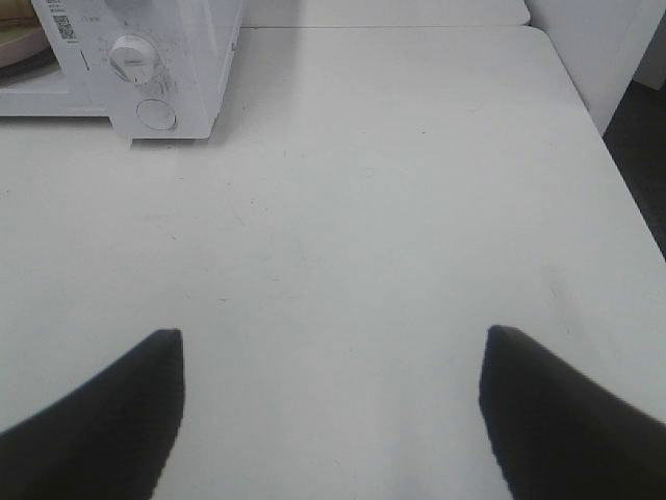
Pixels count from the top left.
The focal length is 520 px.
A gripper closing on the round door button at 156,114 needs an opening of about 0.035 m.
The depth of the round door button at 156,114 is 0.494 m.
